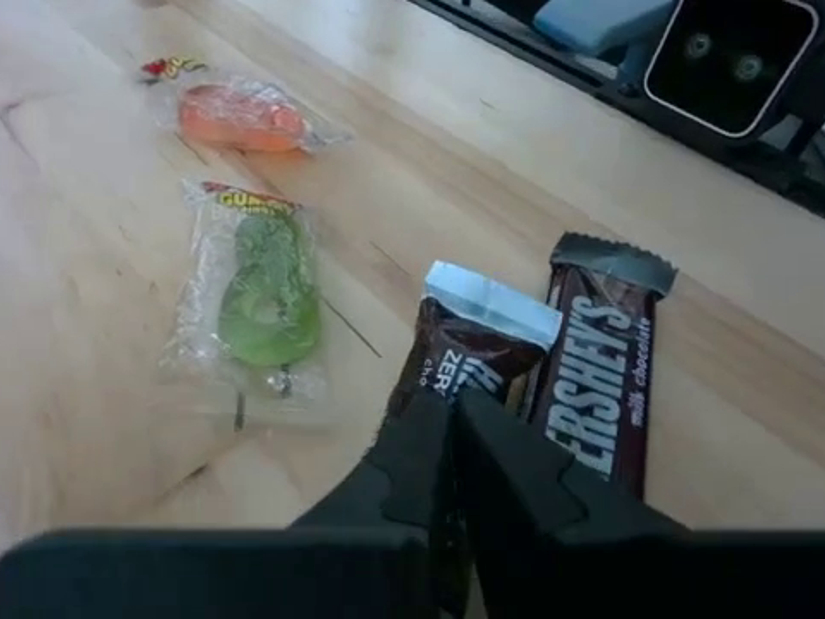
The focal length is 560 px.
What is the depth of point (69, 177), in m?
0.162
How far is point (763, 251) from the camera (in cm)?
16.9
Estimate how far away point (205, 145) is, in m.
0.179
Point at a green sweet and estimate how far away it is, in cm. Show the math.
Location: (268, 318)
Opposite edges: (226, 291), (317, 291)
Apparent size = 317 - 226 = 91 px
Real size ≈ 2.2 cm
Distance from the camera = focal length · real size / apparent size = 560 · 2.2 / 91 = 13.5 cm
